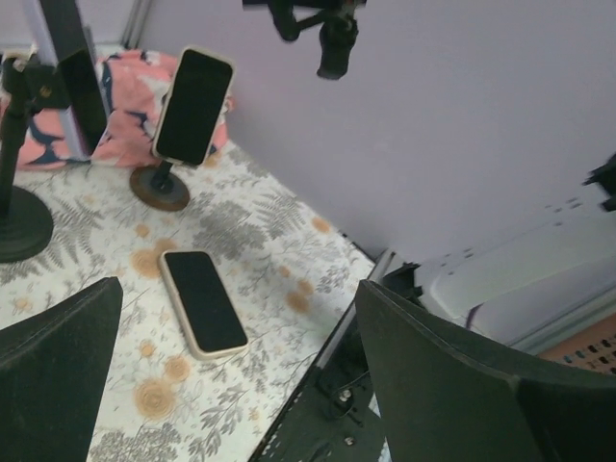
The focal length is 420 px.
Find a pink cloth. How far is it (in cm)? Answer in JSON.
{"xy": [135, 72], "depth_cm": 65.7}
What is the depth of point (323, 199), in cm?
86.1
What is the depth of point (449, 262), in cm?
45.7
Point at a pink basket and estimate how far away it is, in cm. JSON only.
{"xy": [608, 348], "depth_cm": 70.5}
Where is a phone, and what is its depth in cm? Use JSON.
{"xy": [203, 305], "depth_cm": 50.0}
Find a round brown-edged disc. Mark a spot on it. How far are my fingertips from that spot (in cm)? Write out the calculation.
Where the fingertips would meet: pixel (240, 287), depth ≈ 14.9 cm
Round brown-edged disc: pixel (168, 199), depth ≈ 60.7 cm
Forward = object depth - fingertip depth = 60.7 - 14.9 = 45.8 cm
Right of the fingertips ≈ -11.2 cm
Down from the fingertips ≈ -7.1 cm
Total distance = sqrt(forward^2 + right^2 + down^2) = sqrt(45.8^2 + (-11.2)^2 + (-7.1)^2) = 47.7 cm
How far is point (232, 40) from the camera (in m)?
0.827
